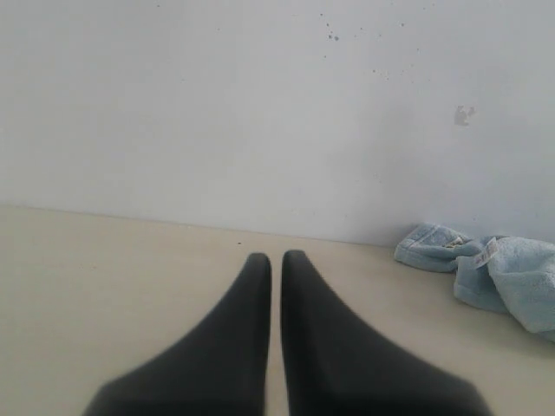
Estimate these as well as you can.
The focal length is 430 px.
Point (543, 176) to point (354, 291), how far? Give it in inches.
15.3 inches.
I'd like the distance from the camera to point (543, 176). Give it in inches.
27.8 inches.
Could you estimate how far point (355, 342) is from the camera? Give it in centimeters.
7.1 centimeters.
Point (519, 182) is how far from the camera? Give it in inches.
27.9 inches.
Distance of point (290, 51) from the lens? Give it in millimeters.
630 millimeters.
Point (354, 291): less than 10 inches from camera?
Nope.
